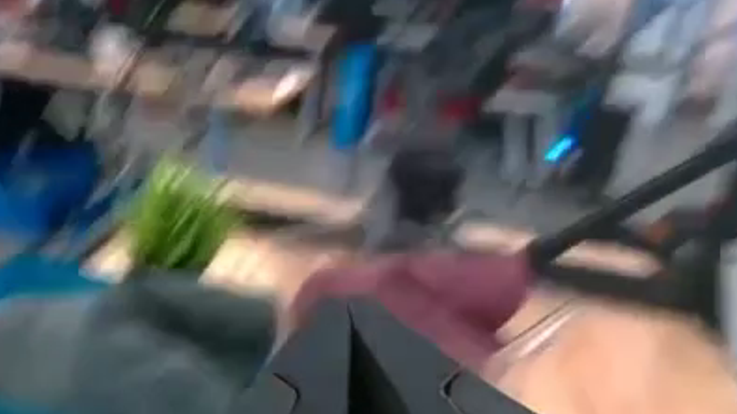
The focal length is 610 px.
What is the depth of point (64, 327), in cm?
40.8
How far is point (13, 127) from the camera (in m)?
3.033
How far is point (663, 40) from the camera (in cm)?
385.9
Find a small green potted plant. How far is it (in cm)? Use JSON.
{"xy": [181, 222], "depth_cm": 52.0}
